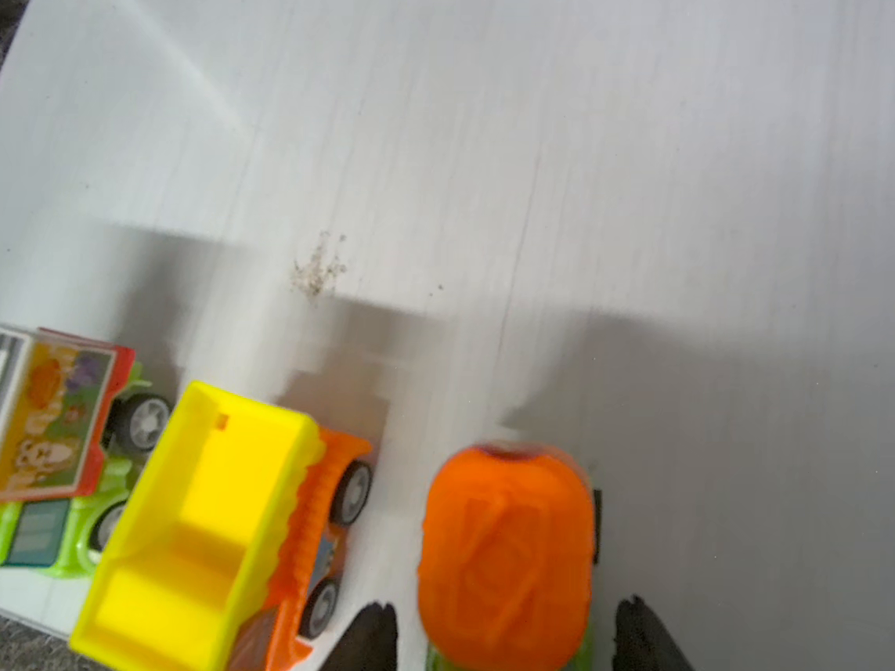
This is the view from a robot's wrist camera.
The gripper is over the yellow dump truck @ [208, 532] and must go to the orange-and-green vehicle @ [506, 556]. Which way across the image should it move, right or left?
right
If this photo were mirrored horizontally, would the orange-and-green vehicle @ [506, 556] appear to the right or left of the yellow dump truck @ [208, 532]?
left
